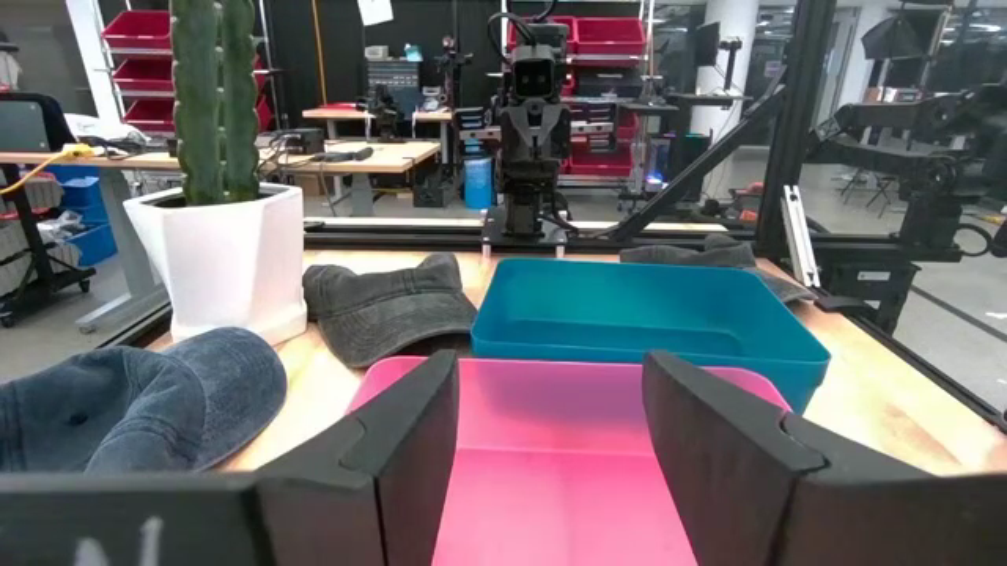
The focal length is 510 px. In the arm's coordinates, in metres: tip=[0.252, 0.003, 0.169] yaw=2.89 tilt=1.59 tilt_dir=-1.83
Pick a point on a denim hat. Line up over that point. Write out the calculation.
Denim hat: at (131, 409)
Spot straight below the gripper: below the picture
Error right in the picture ≈ -0.238 m
Error up in the picture ≈ 0.170 m
Picture right, in the arm's axes = (cos(yaw), sin(yaw)) = (cos(2.89), sin(2.89)) = (-0.969, 0.249)
Picture up, in the arm's axes = (-sin(yaw), cos(yaw)) = (-0.249, -0.969)
Move = error right · picture right + error up · picture up = -0.238 · (-0.969, 0.249) + 0.170 · (-0.249, -0.969) = (0.188, -0.224) m
Goal = tip + move = (0.252, 0.003) + (0.188, -0.224) = (0.440, -0.221) m
Length of the move = √(0.188² + (-0.224)²) = 0.292 m
Already lined up (within 0.02 m)? 0.292 ≥ 0.02, so no
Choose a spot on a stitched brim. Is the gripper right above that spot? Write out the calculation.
Stitched brim: at (232, 360)
Spot straight below the gripper: below the picture
Error right in the picture ≈ -0.220 m
Error up in the picture ≈ 0.255 m
Picture right, in the arm's axes = (cos(yaw), sin(yaw)) = (cos(2.89), sin(2.89)) = (-0.969, 0.249)
Picture up, in the arm's axes = (-sin(yaw), cos(yaw)) = (-0.249, -0.969)
Move = error right · picture right + error up · picture up = -0.220 · (-0.969, 0.249) + 0.255 · (-0.249, -0.969) = (0.150, -0.302) m
Goal = tip + move = (0.252, 0.003) + (0.150, -0.302) = (0.402, -0.299) m
Length of the move = √(0.150² + (-0.302)²) = 0.337 m
Lined up (within 0.02 m)? 0.337 ≥ 0.02, so no
